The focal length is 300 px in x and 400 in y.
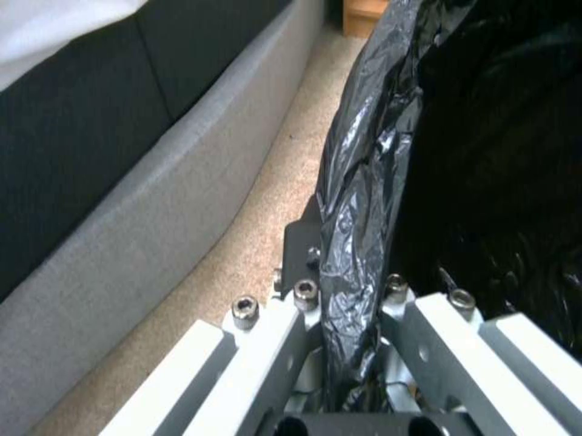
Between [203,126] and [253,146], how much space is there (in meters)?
0.151

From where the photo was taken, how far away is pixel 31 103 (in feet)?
0.862

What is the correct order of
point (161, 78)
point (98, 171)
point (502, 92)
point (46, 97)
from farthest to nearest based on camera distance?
point (161, 78), point (98, 171), point (46, 97), point (502, 92)

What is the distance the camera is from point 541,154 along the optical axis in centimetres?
17.4

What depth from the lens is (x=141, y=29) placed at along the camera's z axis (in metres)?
0.345

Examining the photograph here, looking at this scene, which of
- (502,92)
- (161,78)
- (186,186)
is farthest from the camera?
(186,186)

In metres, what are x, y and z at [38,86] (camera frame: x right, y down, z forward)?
(-0.229, -0.093, 0.265)

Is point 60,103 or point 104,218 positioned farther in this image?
point 104,218

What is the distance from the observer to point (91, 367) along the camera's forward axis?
43.0 centimetres

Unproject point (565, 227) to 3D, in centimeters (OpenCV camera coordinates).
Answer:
(17.2, 0.3, 18.3)

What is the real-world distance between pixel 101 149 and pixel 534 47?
0.388 meters

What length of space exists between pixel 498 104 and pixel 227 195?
1.406 ft

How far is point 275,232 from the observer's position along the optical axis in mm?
544

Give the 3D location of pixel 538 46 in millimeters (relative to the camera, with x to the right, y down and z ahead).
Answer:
(125, -67, 148)

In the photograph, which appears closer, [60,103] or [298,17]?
[60,103]

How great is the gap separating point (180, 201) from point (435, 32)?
1.284 ft

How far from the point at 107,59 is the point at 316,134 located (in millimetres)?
458

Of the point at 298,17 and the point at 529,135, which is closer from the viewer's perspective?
the point at 529,135

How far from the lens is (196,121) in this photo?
43.7cm

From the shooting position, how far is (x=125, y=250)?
39.1cm

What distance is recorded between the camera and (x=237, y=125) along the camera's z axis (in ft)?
1.662

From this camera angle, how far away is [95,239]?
13.89 inches

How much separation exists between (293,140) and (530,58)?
1.820ft
